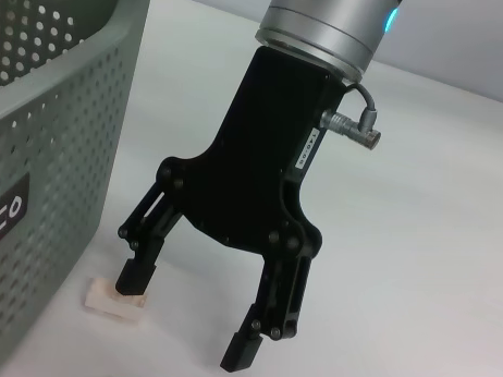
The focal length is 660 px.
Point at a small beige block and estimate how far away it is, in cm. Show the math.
Pixel: (109, 299)
Endpoints: (87, 290), (143, 309)
Size in pixels = √((143 - 87)² + (309 - 290)²) = 59 px
Real size ≈ 3.1 cm
Distance from the camera = focal length · real size / size in pixels = 660 · 3.1 / 59 = 34.7 cm
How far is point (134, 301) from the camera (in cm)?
35.4
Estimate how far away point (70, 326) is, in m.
0.343
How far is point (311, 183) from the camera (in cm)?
52.9
